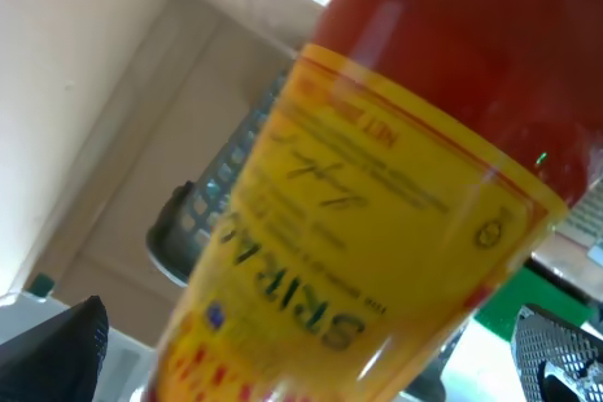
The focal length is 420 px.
Vertical misalignment, gripper frame, to the bottle located at 490,62: how much and which way? Use a full sentence. Answer: Seen from the wrist camera, the bottle located at 490,62 sits off the gripper axis vertically, at 0.060 m up.
how far sideways is the bottle located at 490,62 from the tool tip
Use a full sentence. Answer: With respect to the gripper tips, the lateral displacement of the bottle located at 490,62 is 0.025 m right.
